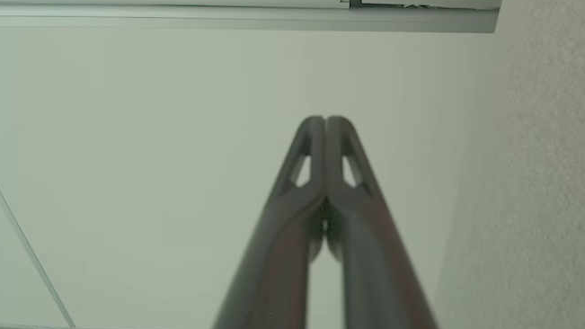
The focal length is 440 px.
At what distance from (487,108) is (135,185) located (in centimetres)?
81.9

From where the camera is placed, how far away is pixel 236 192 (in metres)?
1.008

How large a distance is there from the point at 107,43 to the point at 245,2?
0.263 meters

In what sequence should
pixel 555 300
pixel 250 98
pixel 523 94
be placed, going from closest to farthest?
1. pixel 555 300
2. pixel 523 94
3. pixel 250 98

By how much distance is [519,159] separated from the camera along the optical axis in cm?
31.1

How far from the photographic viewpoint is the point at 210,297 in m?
1.298

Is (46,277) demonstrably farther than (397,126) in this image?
Yes

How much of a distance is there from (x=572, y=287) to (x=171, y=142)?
0.795m

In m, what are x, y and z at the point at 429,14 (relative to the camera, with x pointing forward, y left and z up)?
(0.682, -0.224, 0.243)

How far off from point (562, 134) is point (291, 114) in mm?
622

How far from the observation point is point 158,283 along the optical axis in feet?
4.153

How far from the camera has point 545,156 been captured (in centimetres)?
27.0

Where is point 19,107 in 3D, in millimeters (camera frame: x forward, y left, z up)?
(899, 532, 114)

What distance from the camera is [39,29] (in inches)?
30.43

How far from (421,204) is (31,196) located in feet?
2.910

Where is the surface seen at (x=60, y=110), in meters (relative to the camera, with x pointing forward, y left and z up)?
(0.894, 0.450, 0.108)

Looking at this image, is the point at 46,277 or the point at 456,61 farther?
the point at 46,277

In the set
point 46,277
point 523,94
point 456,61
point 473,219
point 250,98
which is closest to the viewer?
point 523,94

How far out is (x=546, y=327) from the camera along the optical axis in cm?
27.4

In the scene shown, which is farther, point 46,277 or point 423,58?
point 46,277

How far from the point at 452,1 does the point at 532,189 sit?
1.560 feet

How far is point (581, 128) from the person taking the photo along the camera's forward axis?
0.752 ft

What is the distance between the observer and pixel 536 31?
28.3cm
